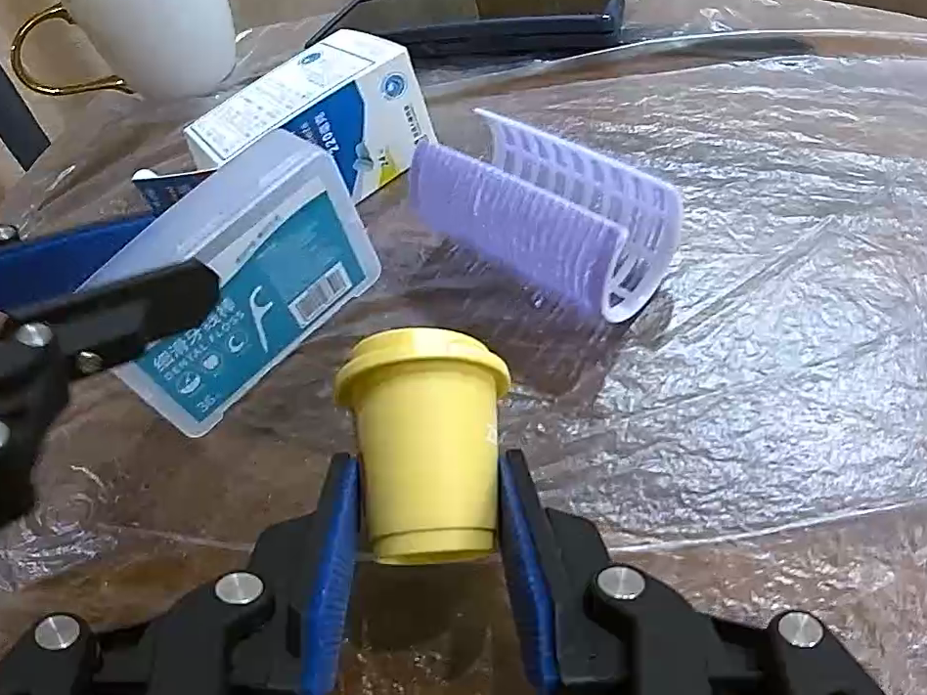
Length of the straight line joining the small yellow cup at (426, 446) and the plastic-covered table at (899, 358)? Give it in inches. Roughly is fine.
5 inches
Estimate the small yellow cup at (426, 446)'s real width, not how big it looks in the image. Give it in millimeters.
27 millimeters
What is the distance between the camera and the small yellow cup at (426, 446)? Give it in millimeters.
104 millimeters
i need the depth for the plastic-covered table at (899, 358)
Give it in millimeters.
119 millimeters
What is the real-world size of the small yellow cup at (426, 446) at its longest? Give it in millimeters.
42 millimeters
